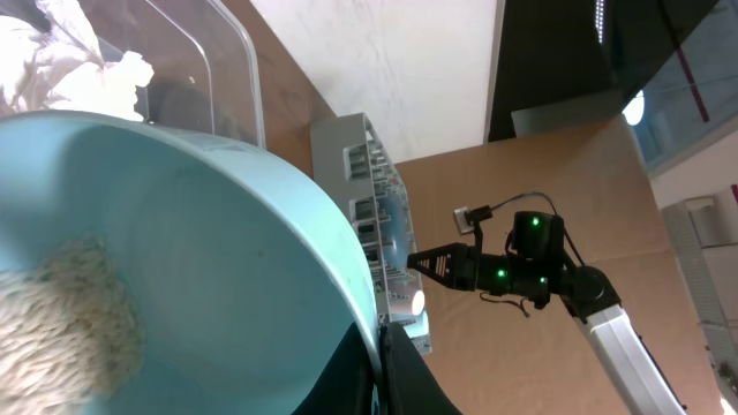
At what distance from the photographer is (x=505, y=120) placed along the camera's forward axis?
1077 millimetres

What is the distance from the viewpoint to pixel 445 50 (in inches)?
28.27

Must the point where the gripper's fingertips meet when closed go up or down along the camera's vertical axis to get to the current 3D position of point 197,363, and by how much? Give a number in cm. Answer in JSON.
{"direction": "down", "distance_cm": 2.9}

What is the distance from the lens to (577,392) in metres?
0.988

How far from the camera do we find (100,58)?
8.62 inches

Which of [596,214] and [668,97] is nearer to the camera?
[596,214]

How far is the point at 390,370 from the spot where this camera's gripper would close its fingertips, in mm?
29

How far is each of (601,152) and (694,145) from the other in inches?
46.27

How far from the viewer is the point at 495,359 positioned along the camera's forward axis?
105.0 cm

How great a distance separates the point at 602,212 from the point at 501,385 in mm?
571

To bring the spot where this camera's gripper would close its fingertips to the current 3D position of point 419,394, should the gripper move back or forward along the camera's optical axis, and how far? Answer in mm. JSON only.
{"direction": "back", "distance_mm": 37}

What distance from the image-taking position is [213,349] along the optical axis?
0.489ft

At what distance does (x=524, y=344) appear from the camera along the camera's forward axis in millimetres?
1040

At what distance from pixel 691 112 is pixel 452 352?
1.842m

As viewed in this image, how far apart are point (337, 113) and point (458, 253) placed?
49.0 centimetres

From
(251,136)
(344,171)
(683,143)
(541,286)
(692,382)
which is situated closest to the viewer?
(251,136)

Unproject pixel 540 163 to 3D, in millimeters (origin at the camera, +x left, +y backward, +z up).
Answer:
(-516, -1142, 138)

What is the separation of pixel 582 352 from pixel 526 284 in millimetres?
646

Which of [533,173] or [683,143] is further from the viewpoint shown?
[683,143]

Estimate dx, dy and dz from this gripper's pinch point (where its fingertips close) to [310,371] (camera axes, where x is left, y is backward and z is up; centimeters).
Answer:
(2.2, -4.5, -2.8)

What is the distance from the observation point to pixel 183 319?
148 mm

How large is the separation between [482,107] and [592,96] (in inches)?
14.63

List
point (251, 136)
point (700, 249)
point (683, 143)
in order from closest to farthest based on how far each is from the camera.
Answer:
point (251, 136), point (683, 143), point (700, 249)

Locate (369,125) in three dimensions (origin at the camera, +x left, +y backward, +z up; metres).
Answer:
(0.004, -0.710, 0.157)

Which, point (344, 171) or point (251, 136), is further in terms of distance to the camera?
point (344, 171)

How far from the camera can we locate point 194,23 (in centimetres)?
27.1

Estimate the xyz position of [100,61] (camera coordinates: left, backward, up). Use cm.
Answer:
(15.9, -21.7, 8.6)
